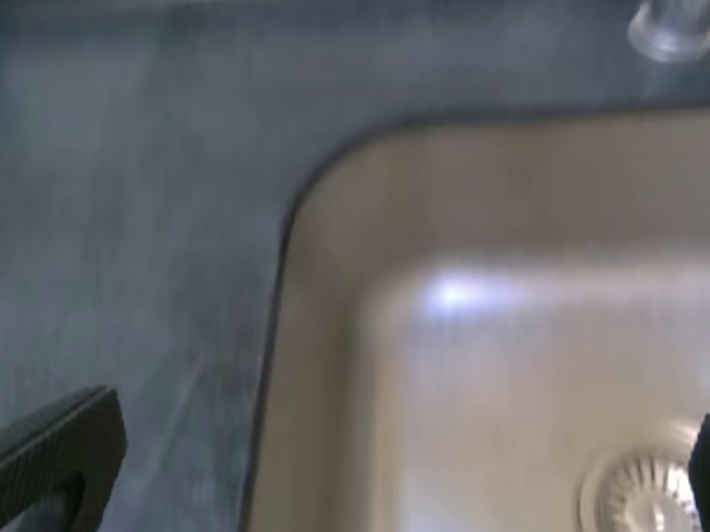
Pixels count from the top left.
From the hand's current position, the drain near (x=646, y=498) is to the right.
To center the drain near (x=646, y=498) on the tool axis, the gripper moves 14.8 cm to the right and 25.2 cm down.
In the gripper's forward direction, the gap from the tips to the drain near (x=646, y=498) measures 17.8 cm.
